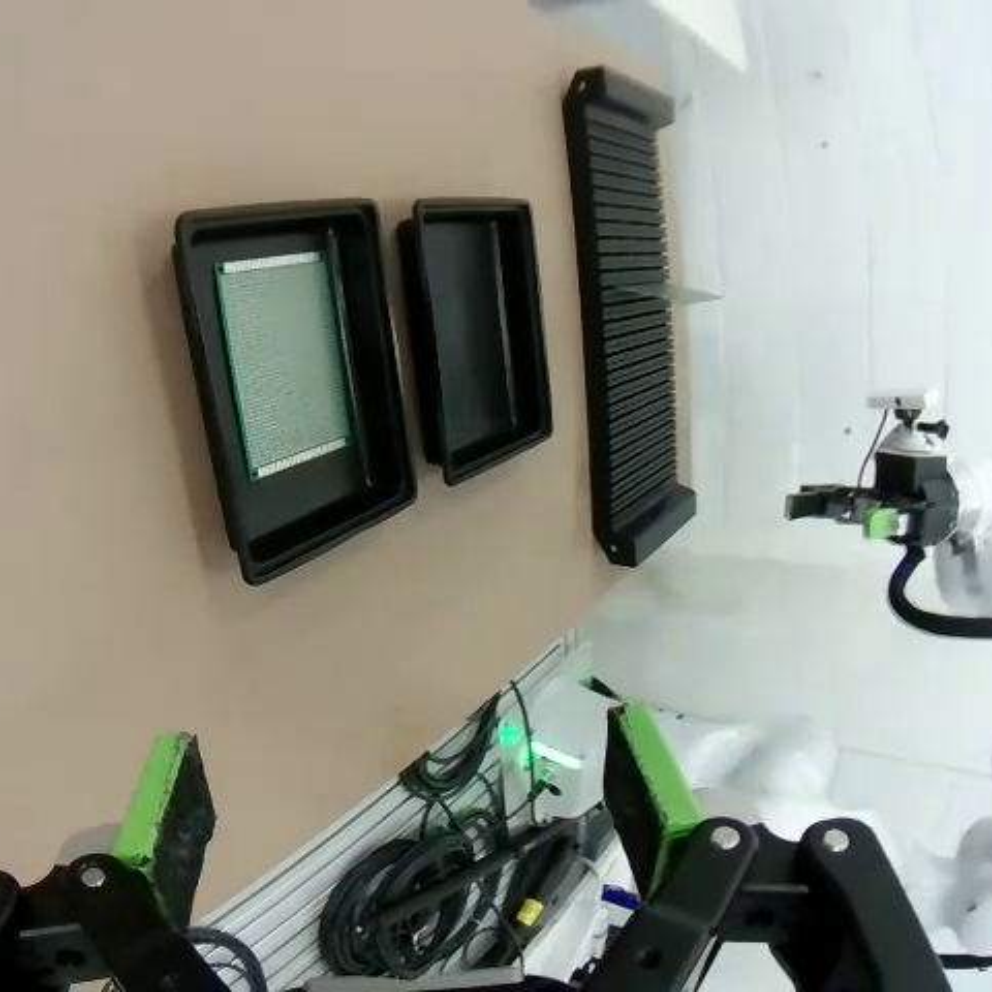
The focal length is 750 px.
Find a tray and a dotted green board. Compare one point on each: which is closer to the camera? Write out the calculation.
Tray: pixel (466, 249), depth ≈ 51.9 cm
Dotted green board: pixel (277, 300), depth ≈ 40.1 cm
Depths: 40.1 < 51.9
Closer: dotted green board
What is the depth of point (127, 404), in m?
0.337
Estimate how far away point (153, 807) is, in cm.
11.0
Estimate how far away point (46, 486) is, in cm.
30.9
